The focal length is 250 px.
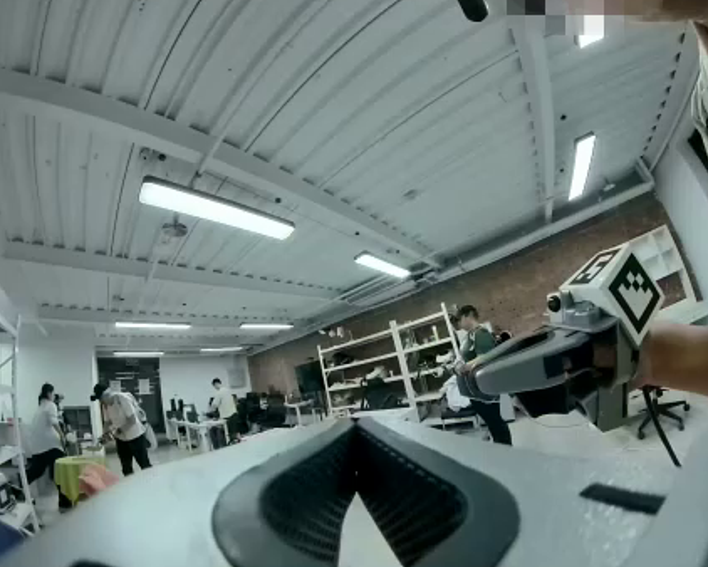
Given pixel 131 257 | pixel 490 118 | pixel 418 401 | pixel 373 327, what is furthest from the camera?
pixel 373 327

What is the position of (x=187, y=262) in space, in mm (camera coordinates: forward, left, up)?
(2796, 2061, 275)

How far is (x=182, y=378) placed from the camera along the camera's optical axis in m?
4.67

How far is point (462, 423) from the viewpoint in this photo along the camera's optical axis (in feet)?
11.55

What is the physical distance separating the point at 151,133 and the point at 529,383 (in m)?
1.83

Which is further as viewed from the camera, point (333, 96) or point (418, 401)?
point (418, 401)

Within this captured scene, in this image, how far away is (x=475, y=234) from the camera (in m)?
3.75

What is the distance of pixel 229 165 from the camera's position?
58.45 inches

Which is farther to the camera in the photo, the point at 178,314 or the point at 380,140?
the point at 178,314

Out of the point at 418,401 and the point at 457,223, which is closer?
the point at 457,223

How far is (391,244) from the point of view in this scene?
3.09m

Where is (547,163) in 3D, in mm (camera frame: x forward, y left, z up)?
(2082, -1951, 1226)

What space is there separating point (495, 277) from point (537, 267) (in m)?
0.70

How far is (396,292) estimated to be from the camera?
4.51 m

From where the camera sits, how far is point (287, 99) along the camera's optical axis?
138.6 cm

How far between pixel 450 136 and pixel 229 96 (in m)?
1.70

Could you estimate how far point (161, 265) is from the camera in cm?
262.3

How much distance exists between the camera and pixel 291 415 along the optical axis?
5224mm

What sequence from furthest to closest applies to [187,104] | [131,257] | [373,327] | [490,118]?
[373,327] → [131,257] → [490,118] → [187,104]

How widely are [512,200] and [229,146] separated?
130.97 inches

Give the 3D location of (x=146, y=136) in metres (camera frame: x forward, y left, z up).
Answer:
(1.078, 1.159, 0.844)

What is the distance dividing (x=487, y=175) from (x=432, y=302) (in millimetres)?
2532

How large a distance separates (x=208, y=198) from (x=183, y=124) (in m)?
0.51
